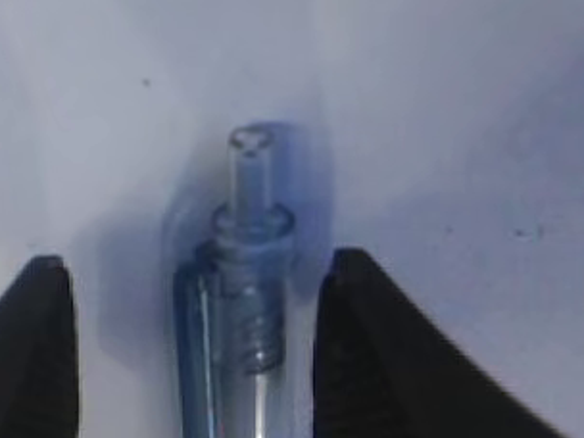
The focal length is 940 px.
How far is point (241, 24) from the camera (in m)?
0.116
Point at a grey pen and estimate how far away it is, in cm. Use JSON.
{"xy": [229, 291], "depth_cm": 11.9}
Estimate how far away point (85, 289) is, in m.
0.130
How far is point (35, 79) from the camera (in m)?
0.120
